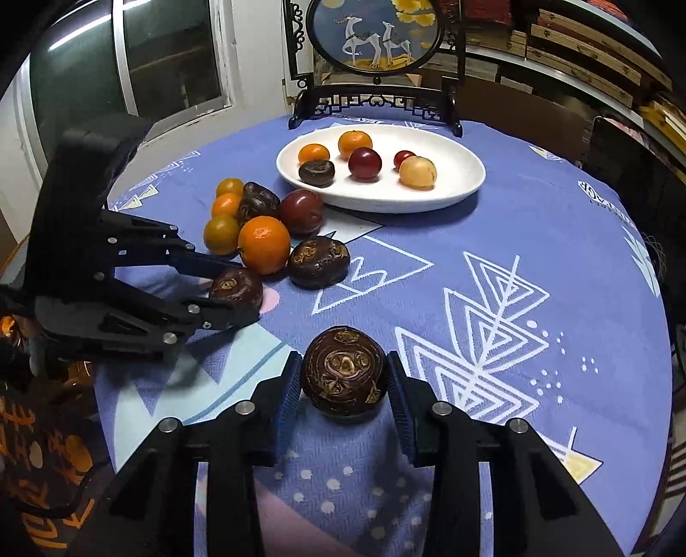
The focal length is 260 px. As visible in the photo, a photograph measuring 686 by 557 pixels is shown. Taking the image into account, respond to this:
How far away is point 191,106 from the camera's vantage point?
97.8cm

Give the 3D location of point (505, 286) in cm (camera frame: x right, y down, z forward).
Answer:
(12.9, -0.4, 18.5)

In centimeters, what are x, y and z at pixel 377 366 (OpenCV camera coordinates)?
(1.4, 3.2, 10.9)

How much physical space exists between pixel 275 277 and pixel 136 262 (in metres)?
0.11

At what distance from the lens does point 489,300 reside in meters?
0.18

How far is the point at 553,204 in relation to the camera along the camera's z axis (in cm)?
27.2

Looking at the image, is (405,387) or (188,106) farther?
(188,106)

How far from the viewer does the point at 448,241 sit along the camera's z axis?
22.2 cm

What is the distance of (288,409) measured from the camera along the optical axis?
0.277 feet

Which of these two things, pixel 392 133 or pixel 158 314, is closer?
pixel 158 314

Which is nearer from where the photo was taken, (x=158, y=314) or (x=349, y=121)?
(x=158, y=314)

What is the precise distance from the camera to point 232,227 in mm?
208

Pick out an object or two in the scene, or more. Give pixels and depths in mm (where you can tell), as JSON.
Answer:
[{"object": "round painted deer screen", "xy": [375, 36]}, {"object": "white oval ceramic plate", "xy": [467, 171], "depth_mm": 284}, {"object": "dark brown swirl-marked fruit", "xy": [343, 375], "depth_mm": 103}, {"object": "tiny red cherry tomato", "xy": [402, 156], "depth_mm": 284}]

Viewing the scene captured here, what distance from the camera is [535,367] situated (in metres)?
0.14

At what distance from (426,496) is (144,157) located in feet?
4.90

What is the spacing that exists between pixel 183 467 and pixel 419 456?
0.07 metres

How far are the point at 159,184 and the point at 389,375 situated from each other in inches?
19.48

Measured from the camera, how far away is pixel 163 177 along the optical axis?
1.247 ft
